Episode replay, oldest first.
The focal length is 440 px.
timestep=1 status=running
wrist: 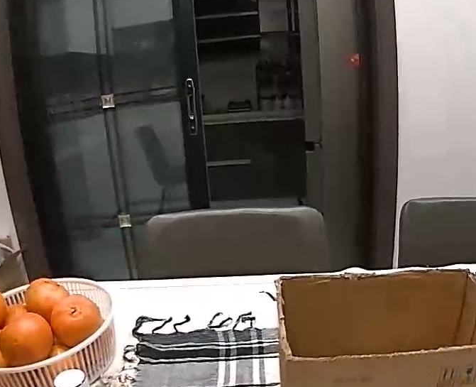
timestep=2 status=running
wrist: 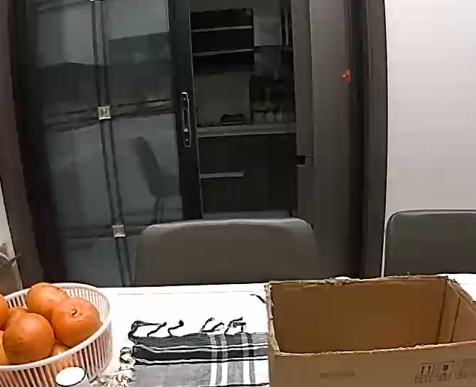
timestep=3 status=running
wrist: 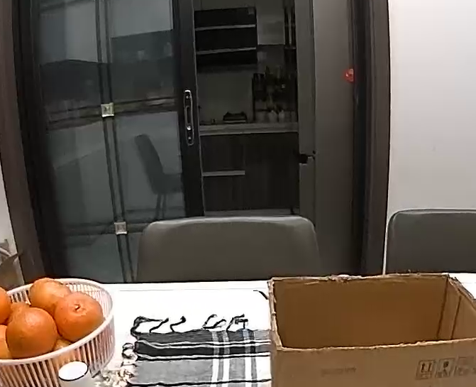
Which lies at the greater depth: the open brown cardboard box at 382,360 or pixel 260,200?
pixel 260,200
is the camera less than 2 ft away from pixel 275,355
Yes.
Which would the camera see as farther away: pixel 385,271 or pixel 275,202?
Pixel 275,202 is more distant.
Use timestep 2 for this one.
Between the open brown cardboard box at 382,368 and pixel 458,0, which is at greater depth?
I think pixel 458,0.
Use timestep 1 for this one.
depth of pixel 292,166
11.8 ft or so.
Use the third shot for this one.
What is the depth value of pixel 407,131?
Its depth is about 5.2 ft.
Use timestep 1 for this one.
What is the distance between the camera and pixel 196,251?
About 2.8 ft from the camera.
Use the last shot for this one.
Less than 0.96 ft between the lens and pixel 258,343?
No.
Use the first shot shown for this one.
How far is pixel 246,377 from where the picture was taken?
Estimated at 1.7 ft.
